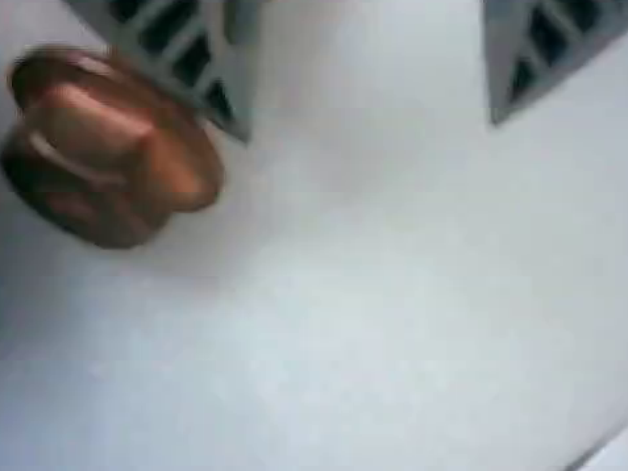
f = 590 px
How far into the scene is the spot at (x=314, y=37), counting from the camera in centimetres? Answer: 13.5 centimetres, roughly.
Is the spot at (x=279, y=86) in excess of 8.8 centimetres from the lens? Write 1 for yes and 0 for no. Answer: 1
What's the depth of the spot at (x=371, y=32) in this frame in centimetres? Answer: Somewhere near 13.5 centimetres.
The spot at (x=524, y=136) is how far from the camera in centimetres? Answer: About 14.2 centimetres.
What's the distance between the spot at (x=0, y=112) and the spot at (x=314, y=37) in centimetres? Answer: Best guess: 7.9 centimetres.
